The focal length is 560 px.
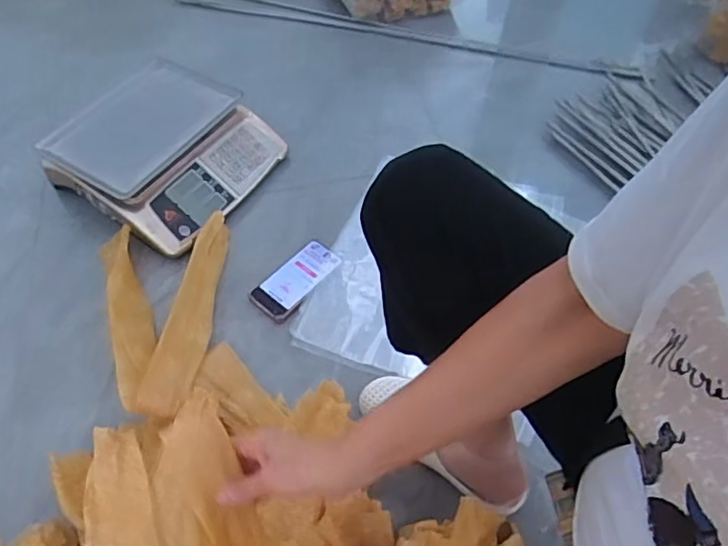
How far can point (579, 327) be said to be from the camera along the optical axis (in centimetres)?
41.3

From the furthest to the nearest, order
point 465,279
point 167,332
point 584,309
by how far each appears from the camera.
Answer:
point 167,332
point 465,279
point 584,309

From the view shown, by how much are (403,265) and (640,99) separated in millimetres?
901

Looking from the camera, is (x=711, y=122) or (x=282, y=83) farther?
(x=282, y=83)

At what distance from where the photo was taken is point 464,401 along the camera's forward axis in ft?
1.436

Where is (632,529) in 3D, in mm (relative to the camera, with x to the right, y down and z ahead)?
(177, 170, 384)

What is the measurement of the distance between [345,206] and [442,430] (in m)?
0.677

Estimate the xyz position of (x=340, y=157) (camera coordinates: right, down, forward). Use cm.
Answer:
(-4.7, -22.8, 110.4)

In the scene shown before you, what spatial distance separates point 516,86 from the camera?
1.261 m

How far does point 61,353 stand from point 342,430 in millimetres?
484

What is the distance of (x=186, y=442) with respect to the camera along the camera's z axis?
2.245 ft

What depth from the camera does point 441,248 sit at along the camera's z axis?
539mm

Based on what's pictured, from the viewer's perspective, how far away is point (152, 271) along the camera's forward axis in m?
0.918

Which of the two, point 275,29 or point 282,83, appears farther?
point 275,29

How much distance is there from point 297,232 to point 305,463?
2.020ft

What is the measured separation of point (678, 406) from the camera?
28.3cm

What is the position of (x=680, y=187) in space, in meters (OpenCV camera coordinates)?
(0.166, -0.045, 0.306)

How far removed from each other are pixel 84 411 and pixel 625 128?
1.097m

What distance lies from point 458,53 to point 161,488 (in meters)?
1.146

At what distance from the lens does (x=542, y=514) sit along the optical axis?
73.1 cm

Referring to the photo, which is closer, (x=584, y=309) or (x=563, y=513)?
(x=584, y=309)

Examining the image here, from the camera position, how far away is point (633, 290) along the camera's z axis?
13.67 inches

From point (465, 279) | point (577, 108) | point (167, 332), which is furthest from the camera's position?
point (577, 108)
